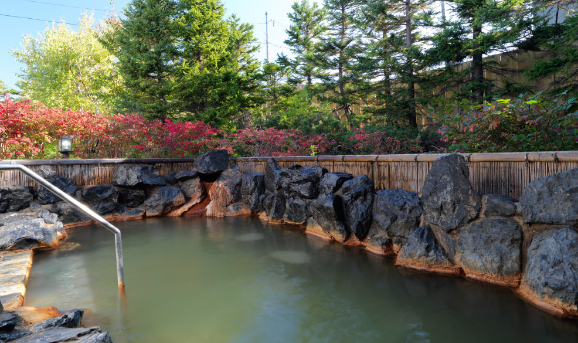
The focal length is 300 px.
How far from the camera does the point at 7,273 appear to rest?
368cm

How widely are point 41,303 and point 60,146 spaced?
5.66 meters

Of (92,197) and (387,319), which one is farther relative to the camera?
(92,197)

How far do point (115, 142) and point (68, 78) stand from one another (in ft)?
41.8

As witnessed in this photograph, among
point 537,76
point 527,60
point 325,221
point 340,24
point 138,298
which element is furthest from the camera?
point 340,24

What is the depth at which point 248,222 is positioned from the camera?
691 cm

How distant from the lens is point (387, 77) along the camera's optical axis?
1061 cm

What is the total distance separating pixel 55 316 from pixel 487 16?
9.19 m

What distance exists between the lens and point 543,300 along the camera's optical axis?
2.84m

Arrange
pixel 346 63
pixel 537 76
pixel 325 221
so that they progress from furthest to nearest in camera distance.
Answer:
1. pixel 346 63
2. pixel 537 76
3. pixel 325 221

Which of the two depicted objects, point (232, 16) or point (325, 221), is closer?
point (325, 221)

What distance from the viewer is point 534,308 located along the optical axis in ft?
9.32

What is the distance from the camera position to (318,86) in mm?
13492

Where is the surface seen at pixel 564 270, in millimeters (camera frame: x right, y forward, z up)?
(2467, 2711, -886)

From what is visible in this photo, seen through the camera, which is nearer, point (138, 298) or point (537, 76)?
point (138, 298)

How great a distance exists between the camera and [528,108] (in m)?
3.81

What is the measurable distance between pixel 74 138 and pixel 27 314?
7410 millimetres

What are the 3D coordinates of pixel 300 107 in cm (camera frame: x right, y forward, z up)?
(52, 1368, 288)

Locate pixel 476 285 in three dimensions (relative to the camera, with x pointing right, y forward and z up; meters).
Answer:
(2.06, 3.33, -1.26)

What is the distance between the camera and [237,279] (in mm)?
3811

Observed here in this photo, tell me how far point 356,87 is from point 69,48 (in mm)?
16392

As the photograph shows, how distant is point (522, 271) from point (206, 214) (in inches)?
253

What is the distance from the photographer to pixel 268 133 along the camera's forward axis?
354 inches
